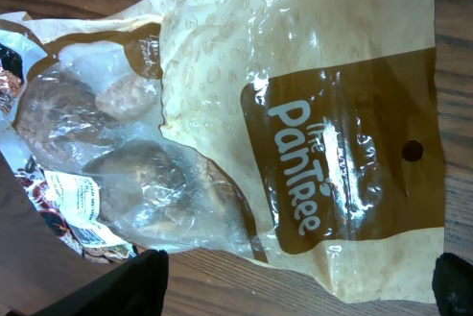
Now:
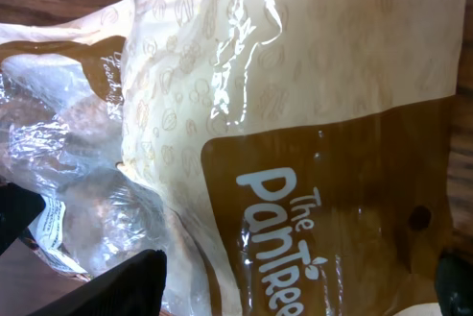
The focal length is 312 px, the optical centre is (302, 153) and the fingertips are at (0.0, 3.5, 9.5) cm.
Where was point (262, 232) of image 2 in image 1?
[287, 153]
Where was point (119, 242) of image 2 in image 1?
[158, 200]
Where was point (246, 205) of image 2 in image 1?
[275, 130]
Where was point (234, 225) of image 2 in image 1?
[267, 148]
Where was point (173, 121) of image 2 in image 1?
[217, 75]
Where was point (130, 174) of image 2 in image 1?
[173, 131]
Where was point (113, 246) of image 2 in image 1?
[153, 204]
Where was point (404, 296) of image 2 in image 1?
[401, 217]
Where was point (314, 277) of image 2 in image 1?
[327, 193]
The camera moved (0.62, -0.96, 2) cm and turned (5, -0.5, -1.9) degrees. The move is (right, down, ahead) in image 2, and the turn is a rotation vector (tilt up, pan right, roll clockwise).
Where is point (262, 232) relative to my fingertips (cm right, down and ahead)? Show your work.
In image 1: (287, 153)
Lens distortion: small
With the camera's turn undone = (287, 153) rotated by (-5, 0.5, 1.9) degrees = (289, 180)
Parallax in y = 180 − 232 = -52 px
Pixels from centre = 180 − 153 = 27 px
Depth = (focal length × move down − pixels from centre × move ahead) ÷ parallax = (312 × (-0.96) − 27 × 2) ÷ (-52) = (-299.52 − 54) ÷ (-52) = -353.52 ÷ (-52) = 6.8 cm
Right of the camera = (x − centre x) × depth ÷ focal length = (262 − 302) × 6.8 ÷ 312 = -0.9 cm
Down from the camera = (y − centre y) × depth ÷ focal length = (232 − 153) × 6.8 ÷ 312 = 1.7 cm
Offset = (right, down, depth) − fingertips = (-0.9, 1.7, 6.8) − (0.0, 3.5, 9.5) = (-0.9, -1.8, -2.7) cm
Is that point where the fingertips would close? no
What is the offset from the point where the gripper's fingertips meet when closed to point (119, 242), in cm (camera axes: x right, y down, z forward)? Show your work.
In image 1: (158, 200)
Lens distortion: small
With the camera's turn undone = (158, 200) rotated by (-5, 0.5, 1.9) degrees = (157, 223)
Parallax in x = 157 − 119 = 38 px
Pixels from centre = 157 − 302 = -145 px
Depth = (focal length × move right − pixels from centre × move ahead) ÷ parallax = (312 × 0.62 − (-145) × 2) ÷ 38 = (193.44 − (-290)) ÷ 38 = 483.44 ÷ 38 = 12.7 cm
Right of the camera = (x − centre x) × depth ÷ focal length = (119 − 302) × 12.7 ÷ 312 = -7.4 cm
Down from the camera = (y − centre y) × depth ÷ focal length = (242 − 153) × 12.7 ÷ 312 = 3.6 cm
Offset = (right, down, depth) − fingertips = (-7.4, 3.6, 12.7) − (0.0, 3.5, 9.5) = (-7.4, 0.1, 3.2) cm
Is that point where the fingertips would close? no
